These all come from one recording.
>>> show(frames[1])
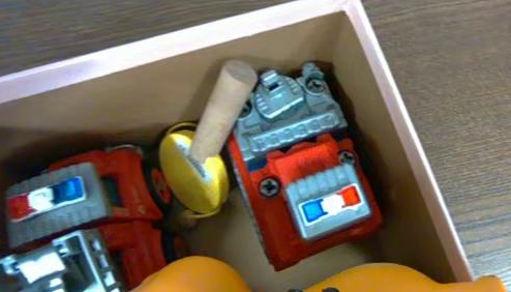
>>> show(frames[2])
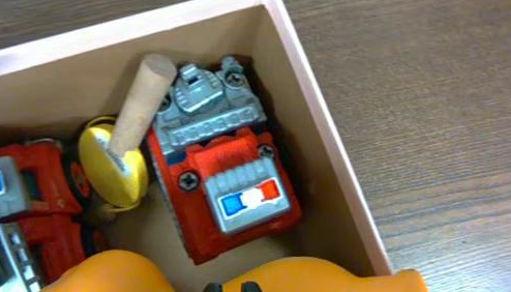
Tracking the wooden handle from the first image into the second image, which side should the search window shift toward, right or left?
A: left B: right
A

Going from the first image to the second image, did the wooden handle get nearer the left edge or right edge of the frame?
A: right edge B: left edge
B

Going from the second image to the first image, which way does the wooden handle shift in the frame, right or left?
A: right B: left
A

